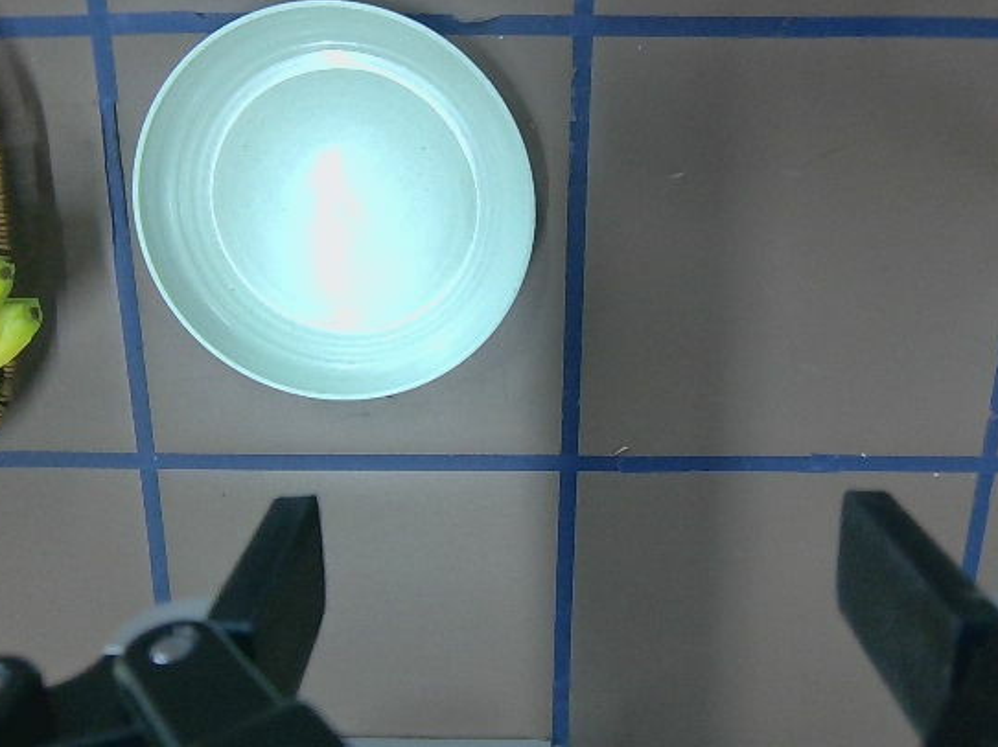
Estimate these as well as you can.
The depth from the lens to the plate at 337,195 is 17 in.
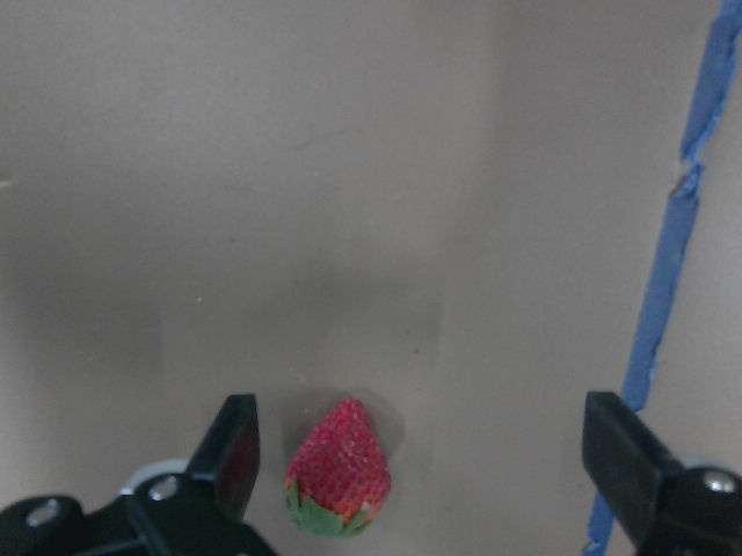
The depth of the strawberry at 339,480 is 6 in.
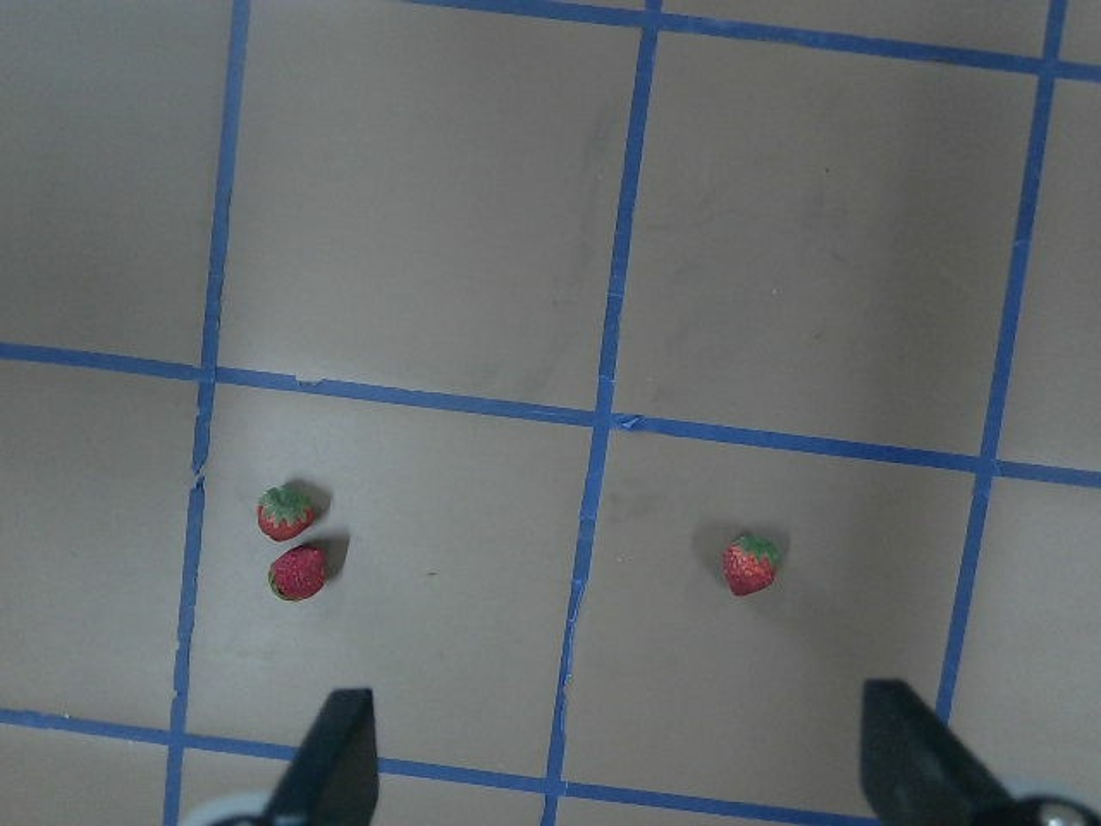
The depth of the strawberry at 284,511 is 18 in.
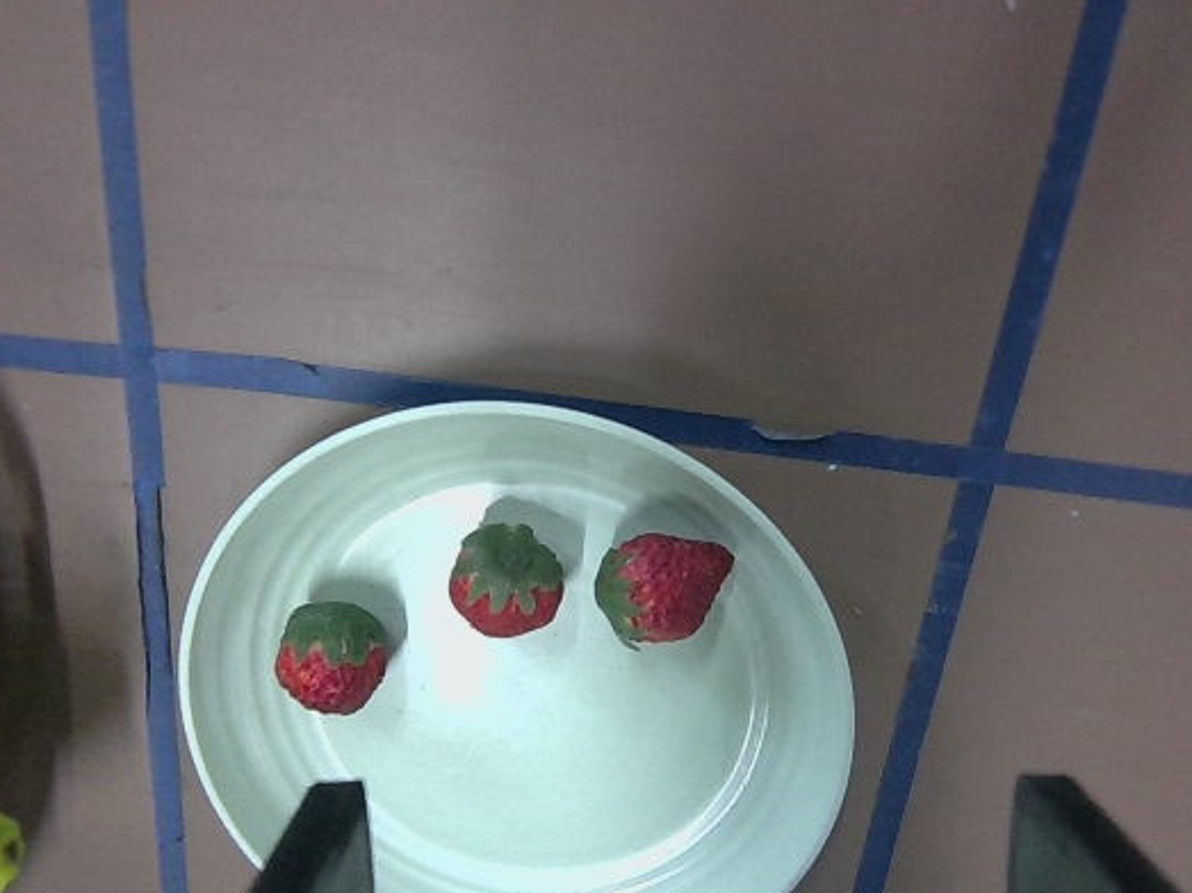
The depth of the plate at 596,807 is 13 in.
